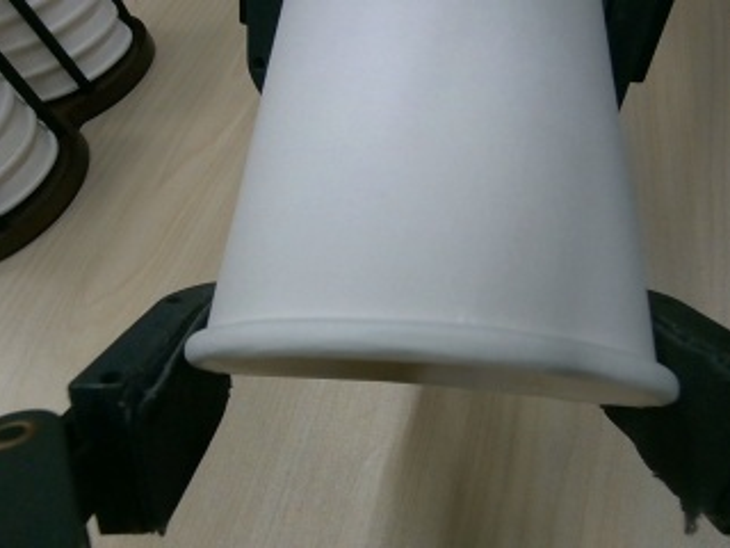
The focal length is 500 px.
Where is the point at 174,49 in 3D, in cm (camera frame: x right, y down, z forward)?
(-12.3, -14.5, 32.1)

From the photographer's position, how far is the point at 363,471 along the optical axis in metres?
0.156

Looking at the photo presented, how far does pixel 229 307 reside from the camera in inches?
2.75

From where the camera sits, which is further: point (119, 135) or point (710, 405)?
point (119, 135)

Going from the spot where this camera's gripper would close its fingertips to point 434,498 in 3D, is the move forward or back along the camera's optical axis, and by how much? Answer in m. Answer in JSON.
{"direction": "forward", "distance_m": 0.033}

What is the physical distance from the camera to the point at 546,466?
5.69 inches

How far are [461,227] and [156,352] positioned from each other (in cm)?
4.7

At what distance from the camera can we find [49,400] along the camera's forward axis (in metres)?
0.197

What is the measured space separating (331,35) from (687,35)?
0.762 ft

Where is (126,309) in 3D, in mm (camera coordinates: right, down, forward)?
(-102, 15, 213)

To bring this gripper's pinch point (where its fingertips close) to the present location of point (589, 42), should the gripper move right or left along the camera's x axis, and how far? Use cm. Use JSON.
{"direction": "right", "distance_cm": 2.1}

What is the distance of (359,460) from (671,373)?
111 mm

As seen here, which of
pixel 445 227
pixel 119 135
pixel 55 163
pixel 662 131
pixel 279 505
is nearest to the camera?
pixel 445 227

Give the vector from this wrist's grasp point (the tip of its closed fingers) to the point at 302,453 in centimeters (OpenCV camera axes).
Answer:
(-3.2, 5.1, 5.0)

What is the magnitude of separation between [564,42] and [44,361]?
22.5 cm

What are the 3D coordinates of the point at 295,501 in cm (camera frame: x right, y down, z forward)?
(-2.2, 7.2, 15.6)

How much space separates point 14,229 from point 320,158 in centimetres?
24.1

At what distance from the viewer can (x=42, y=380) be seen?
20.3 cm

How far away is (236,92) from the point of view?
0.921 feet

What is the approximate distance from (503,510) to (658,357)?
8.7 cm

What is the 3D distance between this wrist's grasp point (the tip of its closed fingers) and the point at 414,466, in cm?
6.6

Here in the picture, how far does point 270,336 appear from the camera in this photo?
60 millimetres

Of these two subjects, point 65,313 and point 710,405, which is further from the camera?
point 65,313

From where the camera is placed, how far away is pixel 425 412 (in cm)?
16.2

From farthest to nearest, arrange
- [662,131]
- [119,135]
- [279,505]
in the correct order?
[119,135]
[662,131]
[279,505]

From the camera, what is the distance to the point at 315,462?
16.1cm

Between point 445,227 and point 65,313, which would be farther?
point 65,313
